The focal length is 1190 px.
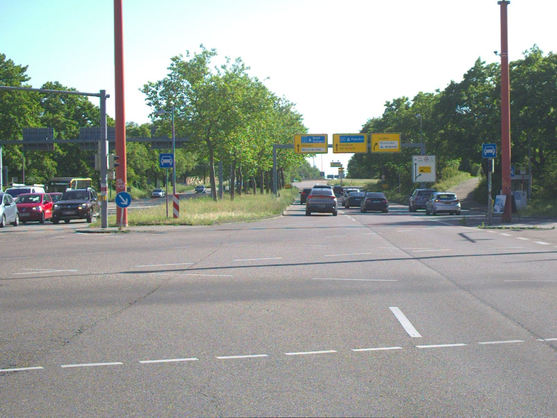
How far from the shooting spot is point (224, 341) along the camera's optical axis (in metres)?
12.2

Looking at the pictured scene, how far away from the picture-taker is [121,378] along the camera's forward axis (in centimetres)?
995

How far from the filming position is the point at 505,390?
9.45 meters

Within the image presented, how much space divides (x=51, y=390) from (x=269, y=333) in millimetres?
3979

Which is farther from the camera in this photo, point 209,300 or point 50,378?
point 209,300

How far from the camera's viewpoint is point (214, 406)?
8.71 m

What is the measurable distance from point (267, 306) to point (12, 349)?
15.2 ft

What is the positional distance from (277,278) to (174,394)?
11.1 m

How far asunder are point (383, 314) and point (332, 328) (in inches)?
62.1

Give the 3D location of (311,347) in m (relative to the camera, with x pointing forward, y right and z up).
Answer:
(11.89, 0.33, -1.37)

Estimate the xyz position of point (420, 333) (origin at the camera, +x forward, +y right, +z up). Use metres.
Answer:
(12.95, 1.54, -1.35)

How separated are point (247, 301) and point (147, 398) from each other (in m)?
7.48

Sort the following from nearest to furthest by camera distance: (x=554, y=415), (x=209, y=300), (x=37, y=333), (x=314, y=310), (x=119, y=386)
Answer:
(x=554, y=415) → (x=119, y=386) → (x=37, y=333) → (x=314, y=310) → (x=209, y=300)

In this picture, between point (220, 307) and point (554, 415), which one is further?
point (220, 307)

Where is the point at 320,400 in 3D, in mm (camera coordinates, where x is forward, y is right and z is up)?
(8900, 313, -1415)

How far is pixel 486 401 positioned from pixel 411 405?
61 centimetres

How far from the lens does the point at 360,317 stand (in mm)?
14484

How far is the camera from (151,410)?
852cm

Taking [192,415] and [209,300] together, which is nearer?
[192,415]

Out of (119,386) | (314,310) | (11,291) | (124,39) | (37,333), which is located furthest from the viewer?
(124,39)

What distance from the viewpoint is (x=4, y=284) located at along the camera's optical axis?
760 inches

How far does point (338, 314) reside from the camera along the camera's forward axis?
1481 centimetres

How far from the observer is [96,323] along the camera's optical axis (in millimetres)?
13822
